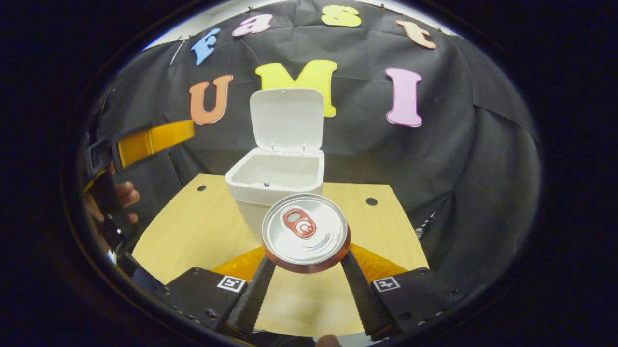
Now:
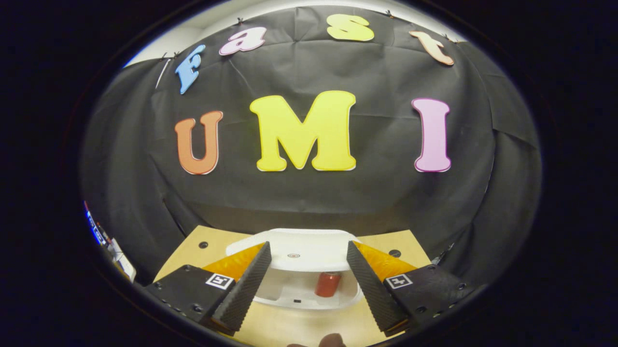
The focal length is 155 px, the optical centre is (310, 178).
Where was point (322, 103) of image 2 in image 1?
[311, 68]
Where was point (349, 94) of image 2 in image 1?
[332, 62]
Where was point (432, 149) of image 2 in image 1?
[403, 106]
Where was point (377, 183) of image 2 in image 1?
[353, 130]
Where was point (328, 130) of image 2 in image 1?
[314, 87]
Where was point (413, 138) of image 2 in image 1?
[386, 97]
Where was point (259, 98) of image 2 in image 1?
[263, 64]
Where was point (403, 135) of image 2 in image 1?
[377, 94]
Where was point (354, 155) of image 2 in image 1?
[334, 106]
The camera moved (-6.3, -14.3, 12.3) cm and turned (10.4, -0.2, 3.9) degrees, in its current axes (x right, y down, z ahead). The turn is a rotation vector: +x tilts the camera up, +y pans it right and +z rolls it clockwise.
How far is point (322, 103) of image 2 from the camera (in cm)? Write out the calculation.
Match in image 1: (311, 68)
Lens distortion: too large to triangulate
Depth by eye ≈ 43.0 cm
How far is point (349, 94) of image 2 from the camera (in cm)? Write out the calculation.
Match in image 1: (332, 62)
Lens distortion: too large to triangulate
Depth by eye ≈ 40.8 cm
